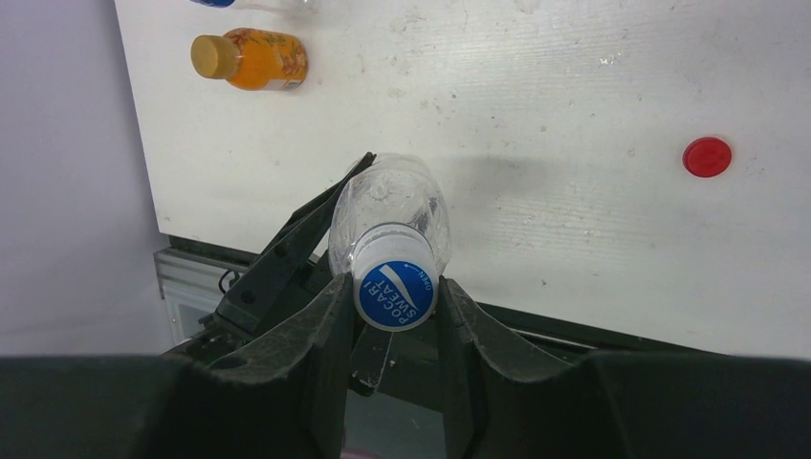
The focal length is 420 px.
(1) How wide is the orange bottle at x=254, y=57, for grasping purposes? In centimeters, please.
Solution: 5.9 cm
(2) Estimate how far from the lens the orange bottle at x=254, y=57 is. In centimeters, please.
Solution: 42.1 cm
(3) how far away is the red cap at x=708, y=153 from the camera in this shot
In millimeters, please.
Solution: 331 mm
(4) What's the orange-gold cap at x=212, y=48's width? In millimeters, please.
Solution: 43 mm
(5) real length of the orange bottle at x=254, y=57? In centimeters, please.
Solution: 12.3 cm
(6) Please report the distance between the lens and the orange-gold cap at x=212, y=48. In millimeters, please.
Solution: 390 mm
